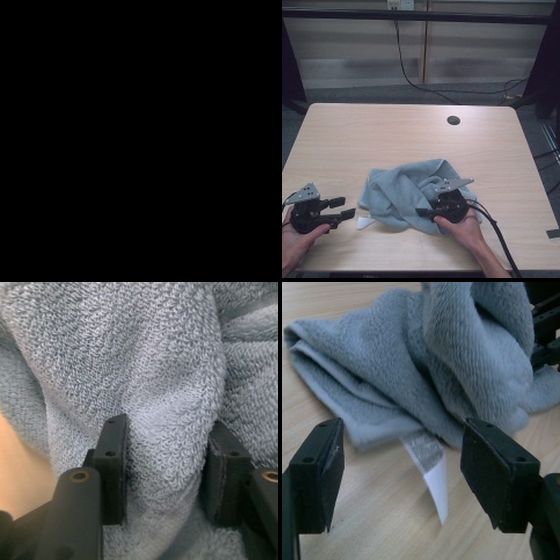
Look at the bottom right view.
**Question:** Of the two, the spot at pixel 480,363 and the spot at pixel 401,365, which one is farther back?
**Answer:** The spot at pixel 401,365.

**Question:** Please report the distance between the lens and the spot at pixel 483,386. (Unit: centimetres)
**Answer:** Roughly 15.6 cm.

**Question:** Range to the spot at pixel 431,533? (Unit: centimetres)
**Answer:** Roughly 15.5 cm.

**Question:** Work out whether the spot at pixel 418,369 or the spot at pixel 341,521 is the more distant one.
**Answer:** The spot at pixel 418,369.

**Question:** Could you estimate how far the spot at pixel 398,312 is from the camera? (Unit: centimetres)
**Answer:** Roughly 18.1 cm.

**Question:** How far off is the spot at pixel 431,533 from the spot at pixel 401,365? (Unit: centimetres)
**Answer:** Roughly 11.3 cm.

